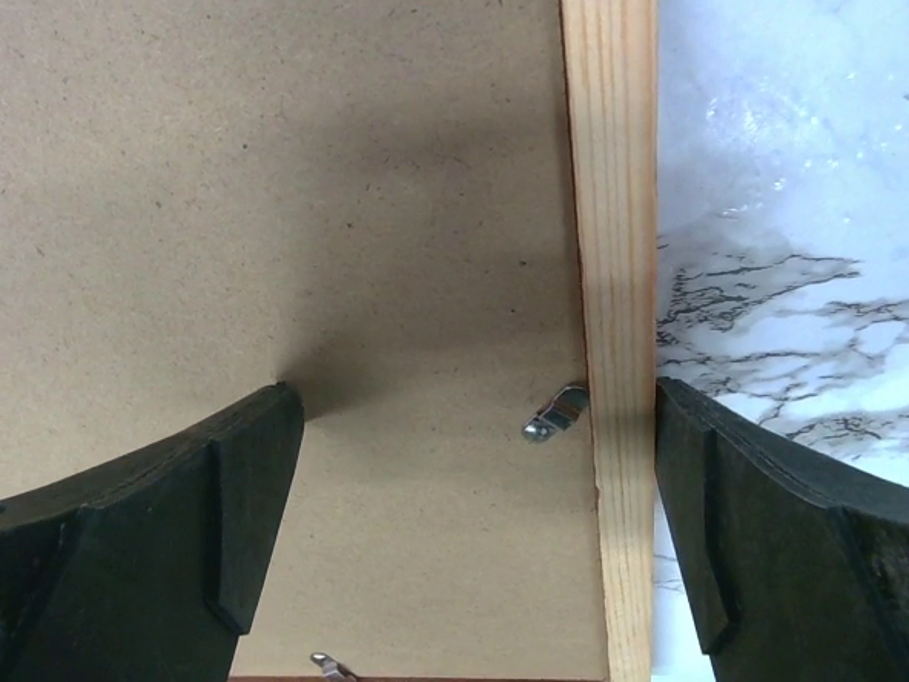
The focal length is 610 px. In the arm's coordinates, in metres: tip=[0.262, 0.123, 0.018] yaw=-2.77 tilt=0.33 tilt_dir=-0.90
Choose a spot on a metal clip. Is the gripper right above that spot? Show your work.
Metal clip: pixel (571, 401)
Where the gripper would land: (472, 390)
Error right in the picture ≈ 0.025 m
Error up in the picture ≈ -0.002 m
Picture right, in the arm's axes = (cos(yaw), sin(yaw)) = (cos(-2.77), sin(-2.77)) = (-0.932, -0.363)
Picture up, in the arm's axes = (-sin(yaw), cos(yaw)) = (0.363, -0.932)
Move = error right · picture right + error up · picture up = 0.025 · (-0.932, -0.363) + (-0.002) · (0.363, -0.932) = (-0.024, -0.007) m
New position = tip + move = (0.262, 0.123) + (-0.024, -0.007) = (0.238, 0.116) m
Length of the move = √((-0.024)² + (-0.007)²) = 0.025 m
Lined up (within 0.02 m)? 0.025 ≥ 0.02, so no
